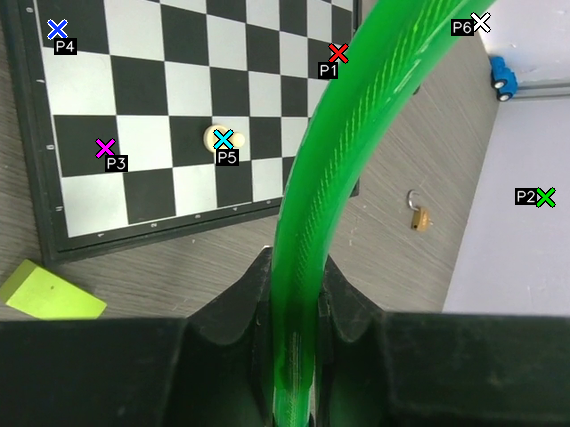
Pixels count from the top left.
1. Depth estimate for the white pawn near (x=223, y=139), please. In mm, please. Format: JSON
{"answer_mm": 286}
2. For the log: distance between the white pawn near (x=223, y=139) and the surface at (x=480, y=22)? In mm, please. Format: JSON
{"answer_mm": 647}
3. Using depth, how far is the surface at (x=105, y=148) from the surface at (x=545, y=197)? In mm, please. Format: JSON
{"answer_mm": 783}
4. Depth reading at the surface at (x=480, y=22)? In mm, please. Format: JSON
{"answer_mm": 692}
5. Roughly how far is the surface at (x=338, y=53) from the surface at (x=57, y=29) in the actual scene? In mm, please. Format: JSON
{"answer_mm": 254}
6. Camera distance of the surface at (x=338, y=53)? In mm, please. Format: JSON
{"answer_mm": 384}
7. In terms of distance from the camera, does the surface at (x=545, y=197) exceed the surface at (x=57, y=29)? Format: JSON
{"answer": true}
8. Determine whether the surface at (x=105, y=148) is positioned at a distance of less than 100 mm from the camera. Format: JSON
{"answer": false}
